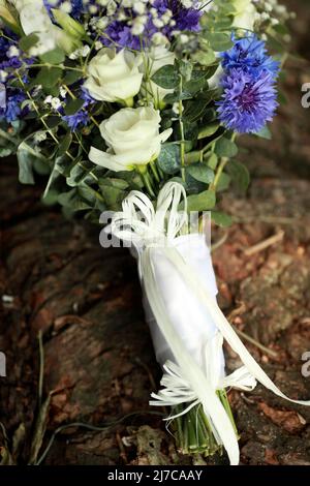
<question>how long the ribbon tail at x=188, y=360 is?</question>
<answer>About 18 cm.</answer>
<question>Check whether the white rose at x=130, y=139 measures more than 3 cm from side to side. True or false?</question>
<answer>True</answer>
<question>Jaw opening for the blue cornflower at x=247, y=100?</question>
<answer>I'd estimate 5 cm.</answer>
<question>Work out how far the white rose at x=130, y=139 is from the camera's viewpoint.</question>
<answer>70 cm, roughly.</answer>
